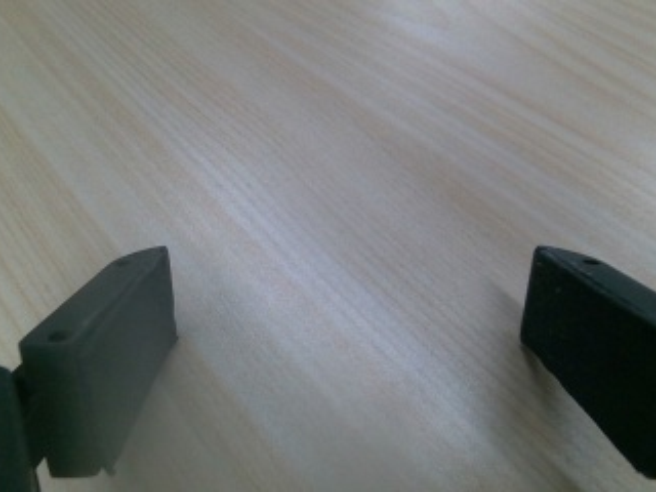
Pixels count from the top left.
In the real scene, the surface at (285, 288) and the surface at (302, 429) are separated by 3.3 centimetres, point to point.
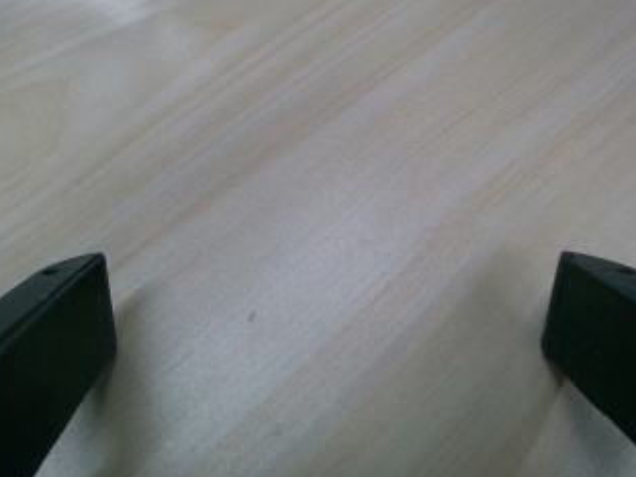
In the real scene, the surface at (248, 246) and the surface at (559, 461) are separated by 7.9 centimetres, point to point.
